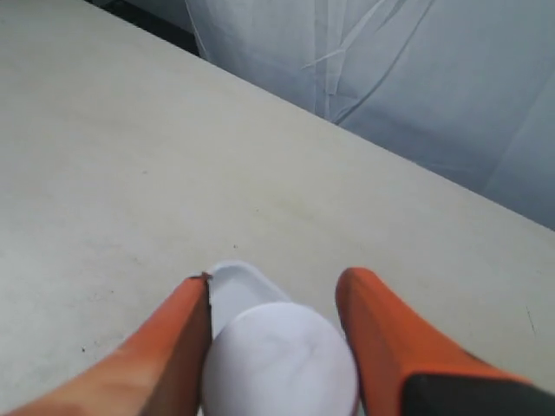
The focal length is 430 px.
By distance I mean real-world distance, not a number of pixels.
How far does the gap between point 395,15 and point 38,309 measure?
0.474 m

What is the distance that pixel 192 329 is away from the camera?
9.2 cm

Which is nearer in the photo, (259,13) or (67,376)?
(67,376)

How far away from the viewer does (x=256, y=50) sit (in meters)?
0.645

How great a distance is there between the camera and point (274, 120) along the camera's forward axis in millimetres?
580

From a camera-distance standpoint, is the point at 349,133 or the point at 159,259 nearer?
the point at 159,259

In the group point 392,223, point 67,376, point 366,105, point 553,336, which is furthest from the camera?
point 366,105

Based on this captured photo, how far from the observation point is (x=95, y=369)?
2.93 inches

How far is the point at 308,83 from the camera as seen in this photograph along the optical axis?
0.626m

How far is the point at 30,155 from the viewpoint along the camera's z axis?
48.8 centimetres

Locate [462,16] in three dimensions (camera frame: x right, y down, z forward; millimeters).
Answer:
(198, -186, 460)

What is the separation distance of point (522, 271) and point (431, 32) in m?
0.277

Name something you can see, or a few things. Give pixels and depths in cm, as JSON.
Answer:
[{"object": "white cap", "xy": [282, 360], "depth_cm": 9.8}, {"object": "tray", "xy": [238, 286], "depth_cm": 40.0}]

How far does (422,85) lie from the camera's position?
53.2cm

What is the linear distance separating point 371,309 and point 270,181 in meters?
0.408

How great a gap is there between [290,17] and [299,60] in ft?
0.193

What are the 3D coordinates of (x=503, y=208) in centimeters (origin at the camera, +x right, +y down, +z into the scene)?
(26.6, 2.0, 50.6)

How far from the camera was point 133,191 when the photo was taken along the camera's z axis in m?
0.467
